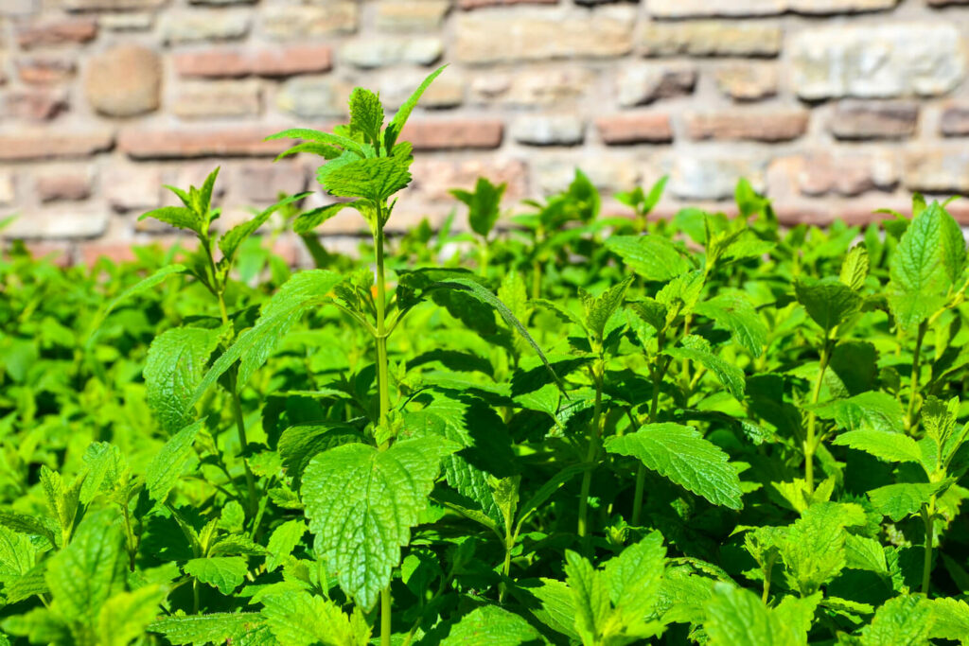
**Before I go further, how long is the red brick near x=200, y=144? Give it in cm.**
25.4 centimeters

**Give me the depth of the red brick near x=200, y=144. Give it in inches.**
72.1 inches

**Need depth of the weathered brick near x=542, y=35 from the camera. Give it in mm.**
1729 millimeters

